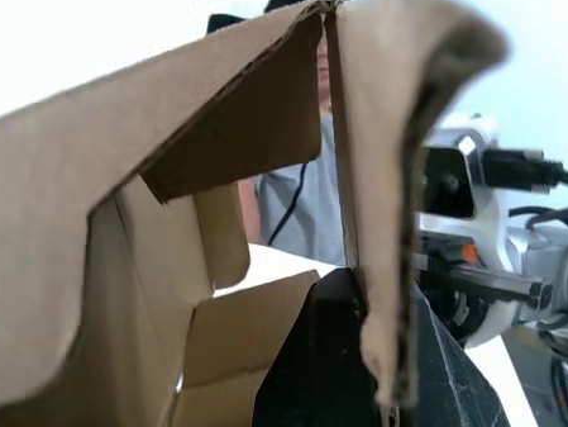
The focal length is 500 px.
Can you tell how much farther the camera is from the spot at (448, 281) than from the spot at (345, 406) in cm?
Answer: 15.1cm
Which object has the greater depth, the spot at (461, 174) or the spot at (383, 94)?
Answer: The spot at (461, 174)
Which of the two, the spot at (437, 237) or the spot at (537, 327), is further from the camera?
Answer: The spot at (537, 327)
camera to the spot at (533, 251) distance pls
(in cm)
Answer: 27.6cm
